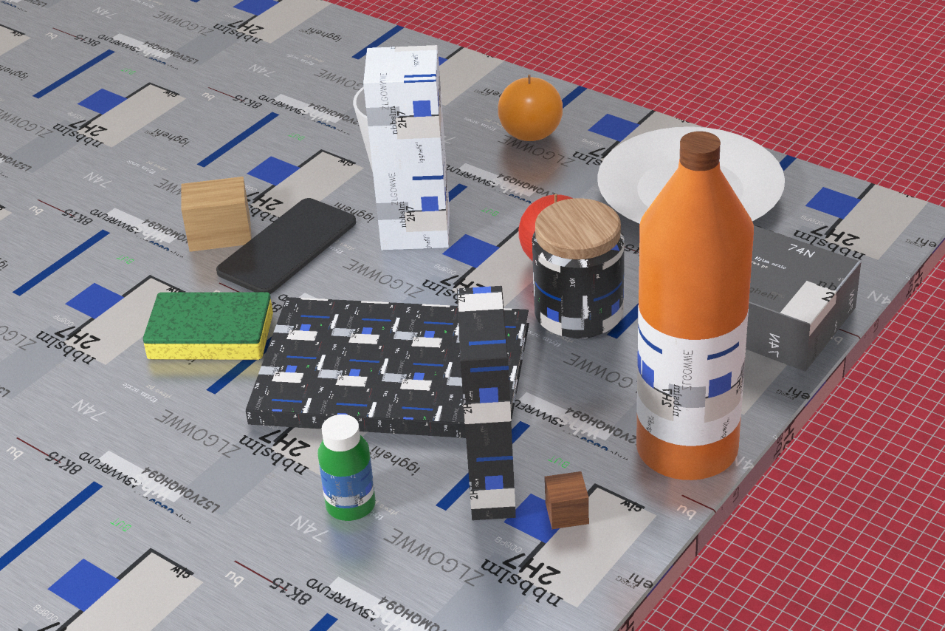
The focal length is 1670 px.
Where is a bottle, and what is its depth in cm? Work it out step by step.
Pixel: (692, 318)
Edges: (639, 304), (748, 306)
Span in the image = sqrt((748 - 639)^2 + (306 - 304)^2) = 109 px
Physical span: about 8.6 cm
Depth = focal length * physical span / span in the image = 1670 * 8.6 / 109 = 131.8 cm
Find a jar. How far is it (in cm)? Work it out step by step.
Pixel: (578, 268)
Edges: (578, 198), (578, 338)
Span in the image = 338 - 198 = 140 px
Physical span: about 12.9 cm
Depth = focal length * physical span / span in the image = 1670 * 12.9 / 140 = 153.9 cm
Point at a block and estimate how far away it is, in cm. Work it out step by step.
Pixel: (215, 213)
Edges: (211, 180), (220, 247)
Span in the image = sqrt((220 - 211)^2 + (247 - 180)^2) = 68 px
Physical span: about 6.8 cm
Depth = focal length * physical span / span in the image = 1670 * 6.8 / 68 = 167.0 cm
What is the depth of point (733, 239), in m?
1.267
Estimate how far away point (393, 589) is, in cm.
133.3
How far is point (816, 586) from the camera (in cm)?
247.2
